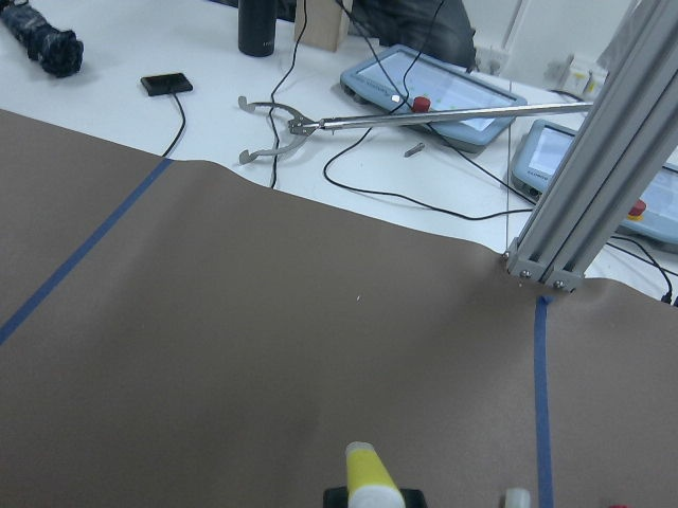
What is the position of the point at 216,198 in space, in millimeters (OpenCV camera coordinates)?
(-123, -58, 493)

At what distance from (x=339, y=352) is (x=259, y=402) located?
0.075 metres

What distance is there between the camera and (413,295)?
1.450 feet

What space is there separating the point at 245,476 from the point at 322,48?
2.987 ft

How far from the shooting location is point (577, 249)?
1.438 ft

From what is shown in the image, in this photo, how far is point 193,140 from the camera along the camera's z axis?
0.739 m

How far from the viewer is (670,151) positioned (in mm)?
361

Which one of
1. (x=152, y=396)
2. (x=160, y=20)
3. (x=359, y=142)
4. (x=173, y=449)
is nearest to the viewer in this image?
(x=173, y=449)

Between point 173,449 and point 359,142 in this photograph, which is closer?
point 173,449

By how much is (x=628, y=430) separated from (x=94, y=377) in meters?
0.398

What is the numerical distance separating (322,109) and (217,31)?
1.102 feet

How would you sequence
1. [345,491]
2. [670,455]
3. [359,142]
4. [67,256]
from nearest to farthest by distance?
[345,491], [670,455], [67,256], [359,142]

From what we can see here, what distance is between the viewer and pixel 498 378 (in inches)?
15.50

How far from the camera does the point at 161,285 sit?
0.409 metres

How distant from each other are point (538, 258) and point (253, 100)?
57.8cm

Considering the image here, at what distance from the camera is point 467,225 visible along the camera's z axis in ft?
2.287

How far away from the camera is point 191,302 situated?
1.316 ft

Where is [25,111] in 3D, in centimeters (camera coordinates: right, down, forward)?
(-46.2, -21.4, 72.2)

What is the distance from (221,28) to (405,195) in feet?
1.947

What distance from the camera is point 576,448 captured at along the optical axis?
1.183 feet

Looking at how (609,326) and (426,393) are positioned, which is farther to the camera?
(609,326)

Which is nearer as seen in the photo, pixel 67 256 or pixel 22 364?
pixel 22 364

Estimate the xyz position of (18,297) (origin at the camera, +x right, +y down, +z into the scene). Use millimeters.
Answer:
(-248, 32, 379)
